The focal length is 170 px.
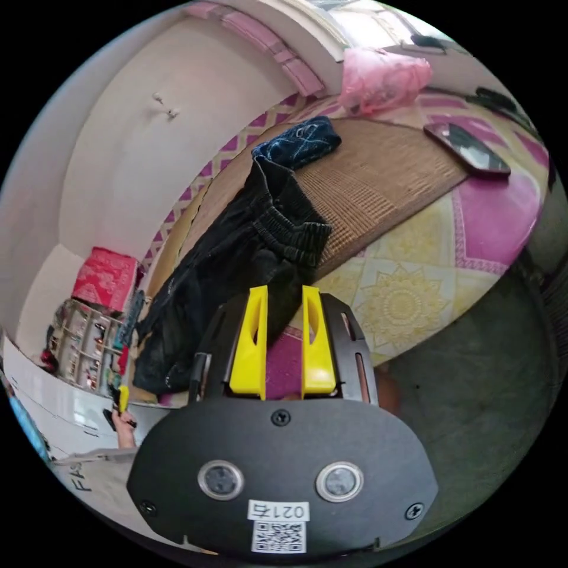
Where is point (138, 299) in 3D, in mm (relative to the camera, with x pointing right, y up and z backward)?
(-1493, -128, -1381)

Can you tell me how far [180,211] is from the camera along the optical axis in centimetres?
304.5

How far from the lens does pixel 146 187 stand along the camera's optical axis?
2.408 metres

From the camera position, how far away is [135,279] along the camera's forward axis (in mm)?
3419

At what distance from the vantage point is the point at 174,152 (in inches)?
85.05

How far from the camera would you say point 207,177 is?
270.8 centimetres

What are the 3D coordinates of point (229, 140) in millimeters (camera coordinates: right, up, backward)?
(-943, 2696, -2306)

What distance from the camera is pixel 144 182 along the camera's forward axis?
7.619ft

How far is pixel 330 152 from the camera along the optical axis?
629 millimetres

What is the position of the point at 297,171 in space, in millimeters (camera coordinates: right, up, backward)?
(86, 566, -708)

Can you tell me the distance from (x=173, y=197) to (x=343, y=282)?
3863 millimetres

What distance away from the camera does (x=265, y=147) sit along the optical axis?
27.74 inches

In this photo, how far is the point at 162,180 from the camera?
8.042 ft

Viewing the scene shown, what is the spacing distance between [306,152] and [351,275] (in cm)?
68.2
